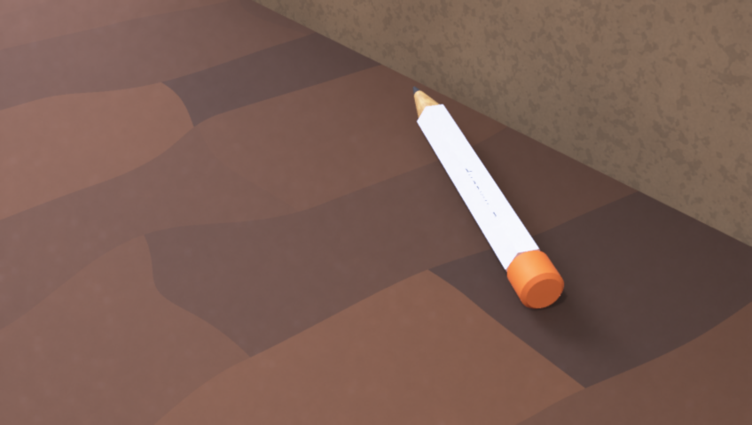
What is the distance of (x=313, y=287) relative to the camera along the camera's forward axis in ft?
0.688

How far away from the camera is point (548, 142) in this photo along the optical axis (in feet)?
0.851

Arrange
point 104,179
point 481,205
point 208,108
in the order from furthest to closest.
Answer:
1. point 208,108
2. point 104,179
3. point 481,205

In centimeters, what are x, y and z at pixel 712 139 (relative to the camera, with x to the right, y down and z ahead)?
(8.3, -1.8, 21.6)

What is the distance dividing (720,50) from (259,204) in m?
0.123

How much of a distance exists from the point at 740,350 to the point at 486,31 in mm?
118

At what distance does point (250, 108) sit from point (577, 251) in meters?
0.118

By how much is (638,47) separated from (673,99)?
1.6cm

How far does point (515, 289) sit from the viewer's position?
201mm

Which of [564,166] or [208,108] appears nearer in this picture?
[564,166]

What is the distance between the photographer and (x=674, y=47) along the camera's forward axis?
0.214 meters

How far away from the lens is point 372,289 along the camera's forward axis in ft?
0.686

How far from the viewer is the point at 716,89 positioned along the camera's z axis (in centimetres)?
21.0

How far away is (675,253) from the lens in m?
0.218

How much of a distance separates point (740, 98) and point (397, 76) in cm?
12.2

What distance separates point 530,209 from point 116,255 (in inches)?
4.27

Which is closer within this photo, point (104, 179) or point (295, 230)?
point (295, 230)

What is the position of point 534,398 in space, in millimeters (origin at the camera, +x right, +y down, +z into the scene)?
(33, 39, 181)

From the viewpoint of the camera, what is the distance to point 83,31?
330 millimetres

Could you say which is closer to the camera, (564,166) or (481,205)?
(481,205)

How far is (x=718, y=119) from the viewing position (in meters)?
0.213

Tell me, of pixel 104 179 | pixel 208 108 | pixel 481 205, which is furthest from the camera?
pixel 208 108

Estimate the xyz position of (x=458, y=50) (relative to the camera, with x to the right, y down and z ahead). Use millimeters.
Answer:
(26, -51, 272)
